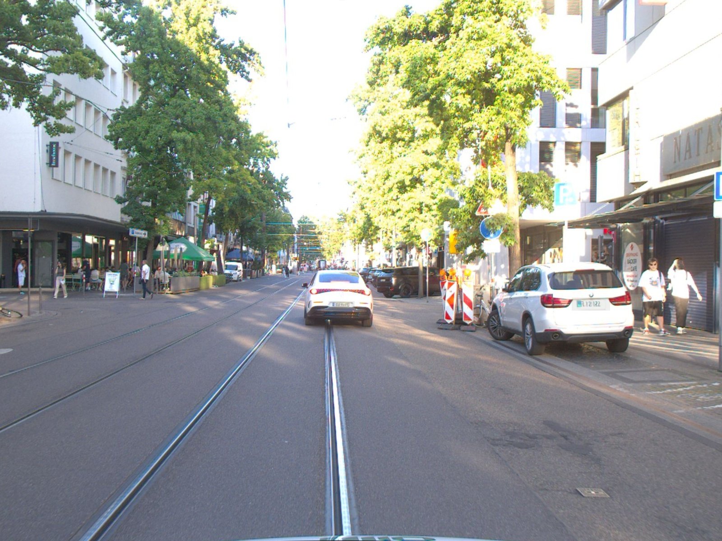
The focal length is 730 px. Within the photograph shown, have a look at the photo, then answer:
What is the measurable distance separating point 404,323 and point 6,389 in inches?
534

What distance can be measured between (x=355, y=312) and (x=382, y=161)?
2262cm

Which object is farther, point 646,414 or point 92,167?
point 92,167

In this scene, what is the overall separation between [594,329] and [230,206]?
5648 cm

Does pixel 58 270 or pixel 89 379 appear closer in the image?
pixel 89 379

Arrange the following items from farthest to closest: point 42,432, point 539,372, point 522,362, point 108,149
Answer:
point 108,149 → point 522,362 → point 539,372 → point 42,432

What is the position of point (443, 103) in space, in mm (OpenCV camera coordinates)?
(2587, -5017, 22984)

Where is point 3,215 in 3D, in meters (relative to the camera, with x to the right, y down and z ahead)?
(-16.68, -2.43, 33.49)

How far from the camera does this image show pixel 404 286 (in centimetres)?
4205

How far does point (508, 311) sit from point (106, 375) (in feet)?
30.4

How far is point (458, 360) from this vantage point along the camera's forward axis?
12745mm

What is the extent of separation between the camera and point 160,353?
12982mm

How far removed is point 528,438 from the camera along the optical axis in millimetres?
6955

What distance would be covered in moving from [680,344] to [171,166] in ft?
103

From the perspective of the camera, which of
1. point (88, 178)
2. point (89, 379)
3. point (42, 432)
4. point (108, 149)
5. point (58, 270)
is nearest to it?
point (42, 432)

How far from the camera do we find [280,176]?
233 ft

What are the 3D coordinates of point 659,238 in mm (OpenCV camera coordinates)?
(8451, -868, 20894)

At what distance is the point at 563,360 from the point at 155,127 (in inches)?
1180

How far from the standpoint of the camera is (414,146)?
40.6 meters

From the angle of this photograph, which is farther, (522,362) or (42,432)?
(522,362)

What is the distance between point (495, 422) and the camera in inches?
295

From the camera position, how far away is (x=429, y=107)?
72.8ft

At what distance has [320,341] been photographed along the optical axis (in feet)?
50.5
